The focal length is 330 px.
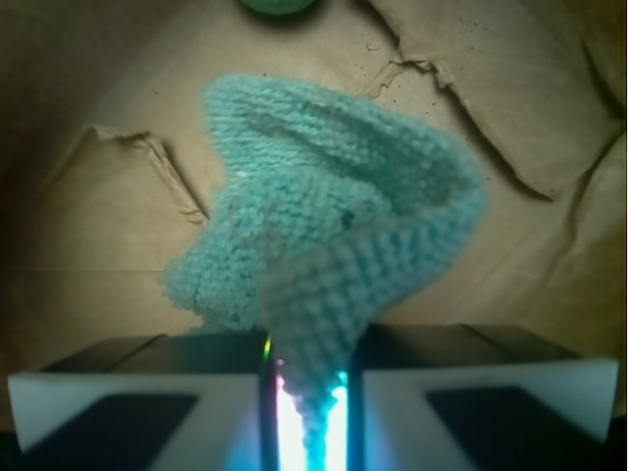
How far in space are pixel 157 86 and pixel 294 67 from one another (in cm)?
5.5

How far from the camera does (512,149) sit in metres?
0.117

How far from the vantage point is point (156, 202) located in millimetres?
126

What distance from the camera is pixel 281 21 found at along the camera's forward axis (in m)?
0.122

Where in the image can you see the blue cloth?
[335, 226]

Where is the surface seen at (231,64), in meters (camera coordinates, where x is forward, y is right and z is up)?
(0.124, -0.026, 0.069)

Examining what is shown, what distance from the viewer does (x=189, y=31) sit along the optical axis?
0.398 ft

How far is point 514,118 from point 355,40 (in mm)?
67

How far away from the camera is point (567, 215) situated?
118 mm

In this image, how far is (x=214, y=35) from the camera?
0.401 feet

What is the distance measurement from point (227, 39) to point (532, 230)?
14.0cm

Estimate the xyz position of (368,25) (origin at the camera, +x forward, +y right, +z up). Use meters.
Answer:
(0.120, 0.027, 0.082)

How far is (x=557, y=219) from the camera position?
0.119 m

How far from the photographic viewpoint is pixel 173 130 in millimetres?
127

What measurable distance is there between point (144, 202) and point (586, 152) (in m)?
0.172
